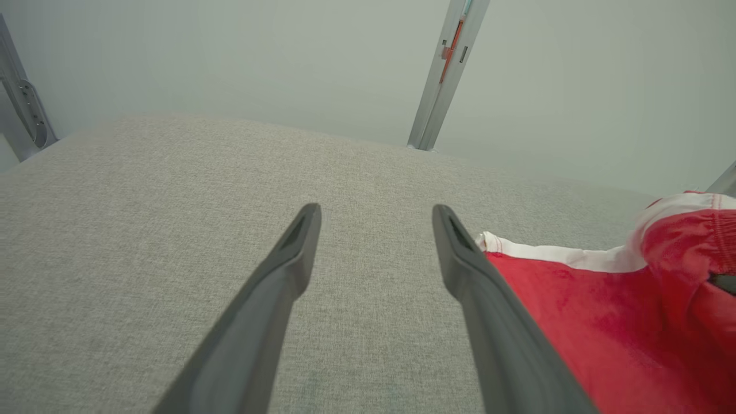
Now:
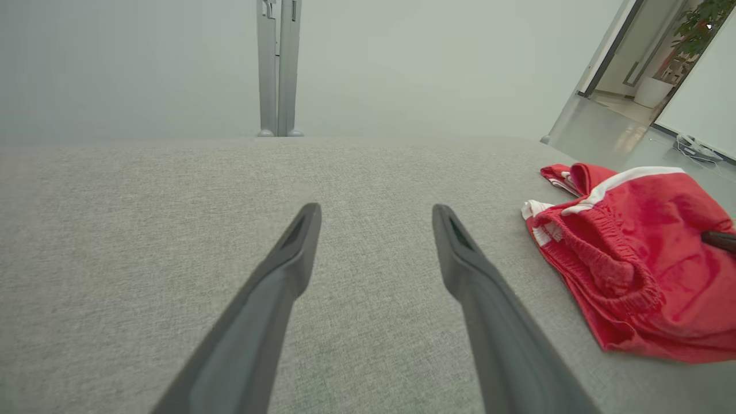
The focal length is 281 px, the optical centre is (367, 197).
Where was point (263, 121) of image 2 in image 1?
[411, 137]
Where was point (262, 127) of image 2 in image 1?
[409, 142]
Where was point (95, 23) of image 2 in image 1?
[321, 46]
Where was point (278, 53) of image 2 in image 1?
[440, 80]
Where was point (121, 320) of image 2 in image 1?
[384, 243]
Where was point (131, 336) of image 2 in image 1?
[391, 252]
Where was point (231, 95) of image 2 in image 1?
[394, 112]
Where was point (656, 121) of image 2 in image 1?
out of view
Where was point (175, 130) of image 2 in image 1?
[345, 131]
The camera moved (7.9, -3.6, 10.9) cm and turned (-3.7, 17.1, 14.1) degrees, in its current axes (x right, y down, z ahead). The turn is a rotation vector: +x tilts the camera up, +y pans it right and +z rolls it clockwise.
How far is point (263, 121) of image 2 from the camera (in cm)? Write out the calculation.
In image 1: (411, 137)
Lens distortion: small
With the camera's turn undone = (411, 137) rotated by (3.7, -17.1, -14.1) degrees = (309, 119)
Parallax in x = 309 - 263 = 46 px
Pixels from centre = 309 - 367 = -58 px
Depth = (focal length * move right - pixels from centre * move ahead) / parallax = (281 * 7.9 - (-58) * 10.9) / 46 = (2219.9 - (-632.2)) / 46 = 2852.1 / 46 = 62.0 cm
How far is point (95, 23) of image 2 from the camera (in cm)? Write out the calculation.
In image 1: (321, 46)
Lens distortion: too large to triangulate
Depth by eye: about 42.4 cm
